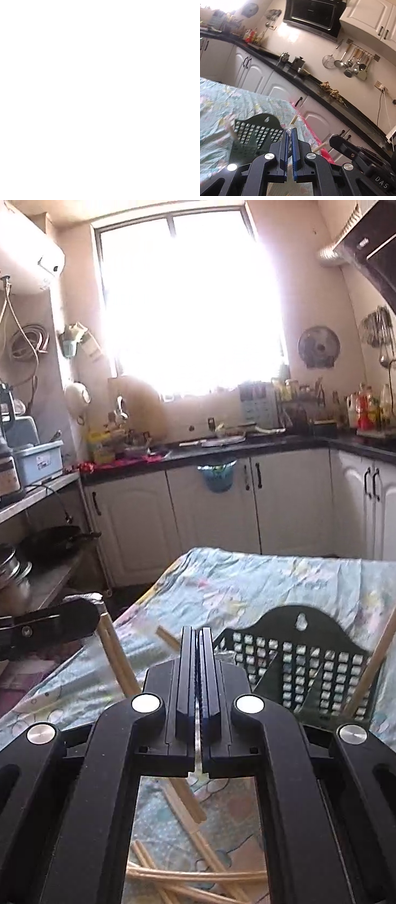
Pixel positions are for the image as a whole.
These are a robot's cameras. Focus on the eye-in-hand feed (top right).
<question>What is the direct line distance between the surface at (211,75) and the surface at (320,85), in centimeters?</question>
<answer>The distance is about 141.6 centimeters.</answer>
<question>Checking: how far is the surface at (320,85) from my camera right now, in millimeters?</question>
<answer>The surface at (320,85) sits about 1218 millimeters away.</answer>
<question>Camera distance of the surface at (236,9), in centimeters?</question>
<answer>I'd say 134.2 centimeters.</answer>
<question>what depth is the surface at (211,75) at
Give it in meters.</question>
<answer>About 1.278 meters from the camera.</answer>
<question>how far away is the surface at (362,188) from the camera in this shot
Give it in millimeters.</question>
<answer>It's about 49 millimeters away.</answer>
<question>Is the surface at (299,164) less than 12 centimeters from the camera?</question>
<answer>yes</answer>
